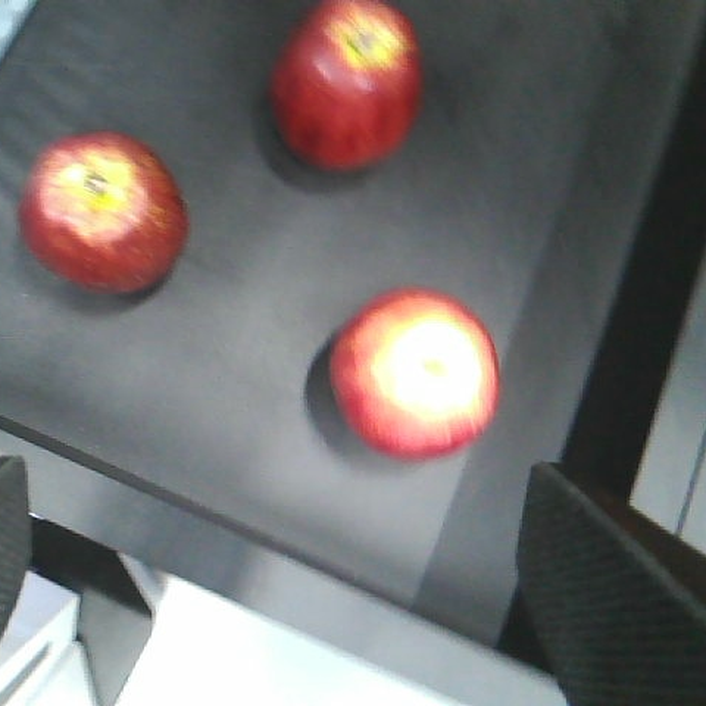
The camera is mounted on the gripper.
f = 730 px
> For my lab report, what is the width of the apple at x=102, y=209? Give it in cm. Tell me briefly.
I'd put it at 7.2 centimetres.
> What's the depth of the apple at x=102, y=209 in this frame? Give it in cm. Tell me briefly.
30.3 centimetres, roughly.
